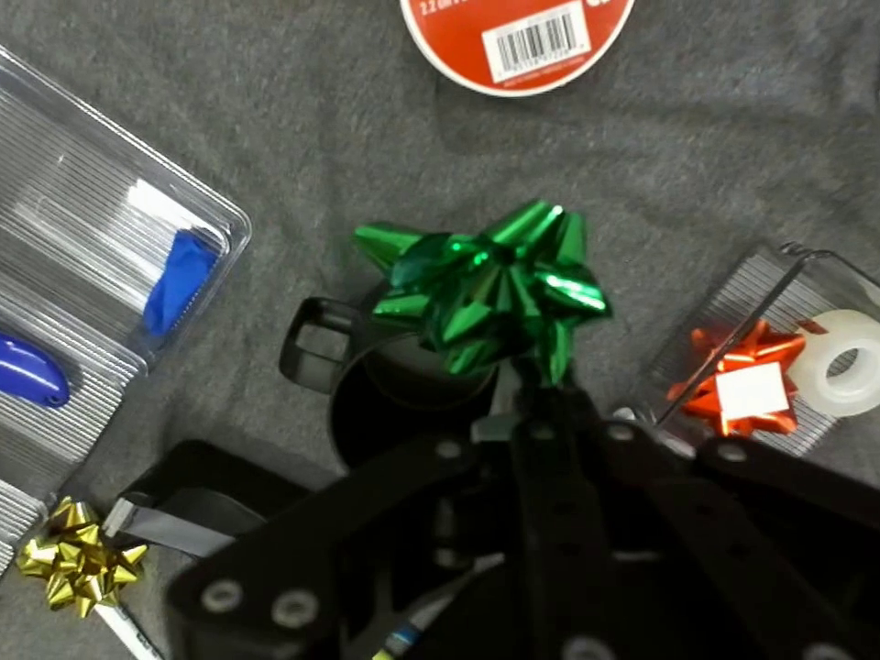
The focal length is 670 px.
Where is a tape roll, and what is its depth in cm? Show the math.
Location: (841, 395)
Edge pixels: (835, 416), (863, 313)
Span in the image = √((863 - 835)² + (416 - 313)²) = 107 px
Real span ≈ 5.5 cm
Depth = focal length · real span / span in the image = 670 · 5.5 / 107 = 34.4 cm
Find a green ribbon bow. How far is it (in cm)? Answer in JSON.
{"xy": [495, 291], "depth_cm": 14.6}
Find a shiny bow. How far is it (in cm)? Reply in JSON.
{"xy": [68, 557], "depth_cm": 38.5}
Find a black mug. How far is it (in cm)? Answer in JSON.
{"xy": [401, 400], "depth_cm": 35.2}
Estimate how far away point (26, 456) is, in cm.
33.1
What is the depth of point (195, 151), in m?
0.330
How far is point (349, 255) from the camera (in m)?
0.348
